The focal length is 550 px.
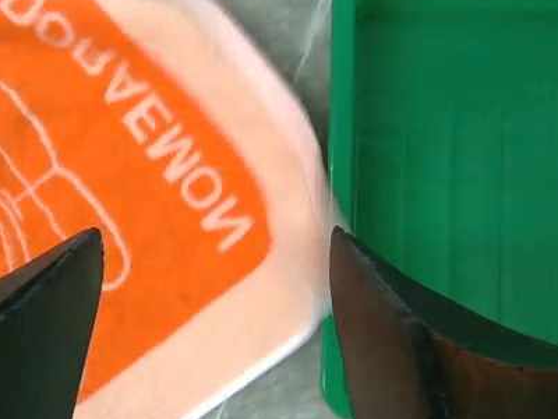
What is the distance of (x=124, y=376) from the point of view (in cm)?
34.1

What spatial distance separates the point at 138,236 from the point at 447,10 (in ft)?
0.766

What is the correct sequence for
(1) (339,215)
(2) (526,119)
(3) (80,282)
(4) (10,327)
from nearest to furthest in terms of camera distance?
(4) (10,327)
(3) (80,282)
(1) (339,215)
(2) (526,119)

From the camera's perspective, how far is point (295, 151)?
1.107 feet

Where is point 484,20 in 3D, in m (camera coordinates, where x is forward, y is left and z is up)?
(0.331, -0.123, 0.113)

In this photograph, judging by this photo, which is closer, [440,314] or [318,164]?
[440,314]

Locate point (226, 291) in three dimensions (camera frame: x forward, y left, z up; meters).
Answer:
(0.338, 0.033, -0.050)

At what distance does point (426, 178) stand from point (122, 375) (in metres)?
0.222

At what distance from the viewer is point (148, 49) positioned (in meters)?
0.337

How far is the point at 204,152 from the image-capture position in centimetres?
33.8

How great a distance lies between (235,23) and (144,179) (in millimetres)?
114

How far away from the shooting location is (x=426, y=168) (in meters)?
0.334

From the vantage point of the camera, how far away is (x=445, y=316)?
92 mm

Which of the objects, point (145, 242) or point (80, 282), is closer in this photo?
point (80, 282)

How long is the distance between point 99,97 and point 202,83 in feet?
0.222

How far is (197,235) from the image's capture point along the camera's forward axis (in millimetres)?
338

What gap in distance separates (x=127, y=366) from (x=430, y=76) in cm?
25.7

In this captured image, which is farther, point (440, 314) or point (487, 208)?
point (487, 208)

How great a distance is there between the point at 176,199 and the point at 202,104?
0.202 feet

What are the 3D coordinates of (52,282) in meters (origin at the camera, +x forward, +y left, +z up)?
(0.107, 0.045, -0.015)

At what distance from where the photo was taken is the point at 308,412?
0.339m

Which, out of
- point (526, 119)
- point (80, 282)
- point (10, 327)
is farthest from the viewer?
point (526, 119)

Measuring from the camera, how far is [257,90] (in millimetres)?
336
